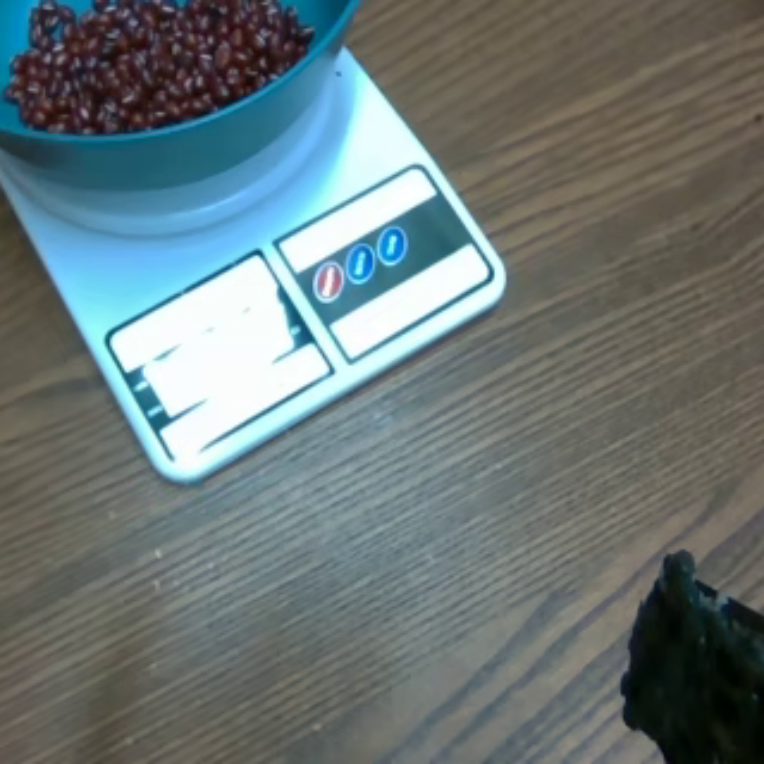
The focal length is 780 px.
Give the horizontal offset in the image from the fingertips to the scale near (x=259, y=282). Give it in millimetres. Number only. Use signs: + is right. -> -8
Would the scale remain out ahead of the end effector after it moves 430 mm forward? -> no
